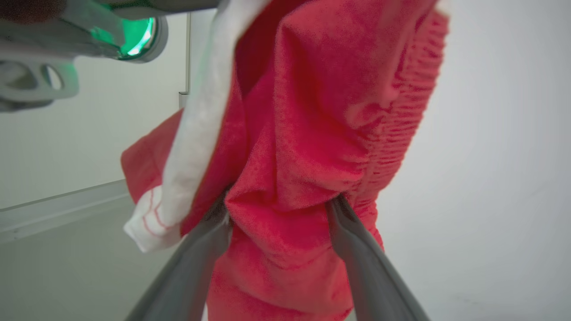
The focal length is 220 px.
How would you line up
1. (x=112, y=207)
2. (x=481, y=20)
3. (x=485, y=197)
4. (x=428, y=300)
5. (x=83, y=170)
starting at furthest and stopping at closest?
(x=112, y=207) > (x=83, y=170) > (x=428, y=300) > (x=485, y=197) > (x=481, y=20)

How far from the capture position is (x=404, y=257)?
1.746ft

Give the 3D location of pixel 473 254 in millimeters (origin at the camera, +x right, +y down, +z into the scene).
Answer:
(389, 156, 427)

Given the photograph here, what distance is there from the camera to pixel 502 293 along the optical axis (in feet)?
1.326

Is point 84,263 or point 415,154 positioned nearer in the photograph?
point 415,154

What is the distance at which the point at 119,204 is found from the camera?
2.420ft

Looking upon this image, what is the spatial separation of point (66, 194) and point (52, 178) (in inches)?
2.48

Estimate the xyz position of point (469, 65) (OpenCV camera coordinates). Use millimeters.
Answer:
(325, -197, 359)

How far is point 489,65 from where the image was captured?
34.1 centimetres

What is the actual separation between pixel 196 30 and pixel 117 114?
1.118ft

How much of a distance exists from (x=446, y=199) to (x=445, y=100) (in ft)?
0.649

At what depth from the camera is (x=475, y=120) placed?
1.226 feet

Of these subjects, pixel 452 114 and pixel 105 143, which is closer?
pixel 452 114

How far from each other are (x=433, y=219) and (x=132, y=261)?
0.774 metres

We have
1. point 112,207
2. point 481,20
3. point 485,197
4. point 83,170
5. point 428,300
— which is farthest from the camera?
point 112,207

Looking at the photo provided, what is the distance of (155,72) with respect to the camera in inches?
24.48

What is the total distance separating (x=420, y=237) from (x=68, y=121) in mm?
943

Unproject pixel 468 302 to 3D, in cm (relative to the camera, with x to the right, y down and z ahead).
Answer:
(40.7, 27.3, 45.3)

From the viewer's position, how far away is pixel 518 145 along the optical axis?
0.341 m

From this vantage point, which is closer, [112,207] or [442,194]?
[442,194]

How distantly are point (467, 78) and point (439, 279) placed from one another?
1.410 feet

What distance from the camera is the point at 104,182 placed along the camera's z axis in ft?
2.198

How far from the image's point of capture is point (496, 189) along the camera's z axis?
377mm
